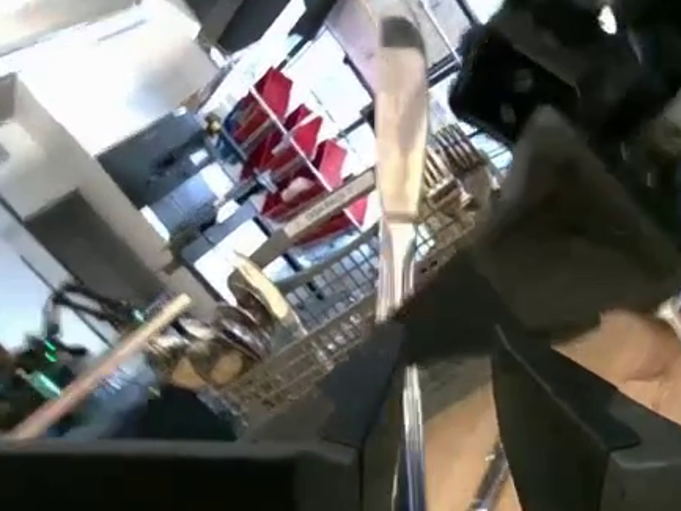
> Give the depth of pixel (277, 118) relative to the camera.
3.51 m.
> What's the camera depth reading for pixel (258, 24)?
3.70 m.
> How far are pixel (353, 425) and pixel (277, 118) from each other?
3.60 m.
> Roughly how far is pixel (123, 401) from pixel (43, 241) in the actual scene?
1.52 m.
> Please tell me whether pixel (43, 241) or pixel (103, 156) is farther from the camera.
Pixel (43, 241).
> How far away from the viewer does pixel (60, 253) sit?
3.56 m.
